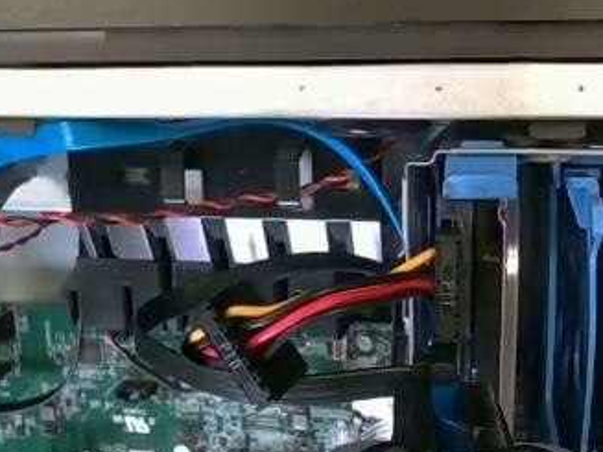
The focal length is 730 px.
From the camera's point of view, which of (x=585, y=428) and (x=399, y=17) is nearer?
(x=399, y=17)

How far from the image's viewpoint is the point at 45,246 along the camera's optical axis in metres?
0.367

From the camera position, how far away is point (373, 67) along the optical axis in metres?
0.147

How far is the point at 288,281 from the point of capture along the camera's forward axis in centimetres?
24.1

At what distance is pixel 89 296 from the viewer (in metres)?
0.264

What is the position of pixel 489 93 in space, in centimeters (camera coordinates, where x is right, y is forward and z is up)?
(3.8, 14.2, 2.7)

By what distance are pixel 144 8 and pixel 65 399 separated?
0.261 m

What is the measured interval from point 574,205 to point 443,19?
0.064m

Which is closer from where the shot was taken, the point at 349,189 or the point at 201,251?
the point at 349,189

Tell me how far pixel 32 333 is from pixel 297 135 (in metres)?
0.208

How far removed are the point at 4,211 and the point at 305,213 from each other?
10.6cm

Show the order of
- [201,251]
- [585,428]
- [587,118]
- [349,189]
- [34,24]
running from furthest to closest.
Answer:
[201,251] → [349,189] → [585,428] → [34,24] → [587,118]

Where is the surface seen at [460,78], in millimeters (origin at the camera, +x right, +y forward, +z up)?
(32, 143, 30)

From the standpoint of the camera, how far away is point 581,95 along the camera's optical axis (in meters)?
0.137

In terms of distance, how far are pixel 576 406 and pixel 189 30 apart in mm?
142

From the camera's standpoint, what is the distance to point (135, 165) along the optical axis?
0.796 ft

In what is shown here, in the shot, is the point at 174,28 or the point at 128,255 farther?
the point at 128,255

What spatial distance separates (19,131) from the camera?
180 mm

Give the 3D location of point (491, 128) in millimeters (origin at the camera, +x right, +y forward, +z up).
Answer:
(44, 164, 23)

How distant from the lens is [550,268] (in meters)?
0.199

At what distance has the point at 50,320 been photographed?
362 mm

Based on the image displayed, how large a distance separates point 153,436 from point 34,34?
24.1 cm

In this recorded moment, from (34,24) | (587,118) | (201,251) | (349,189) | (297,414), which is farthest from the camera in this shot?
(297,414)
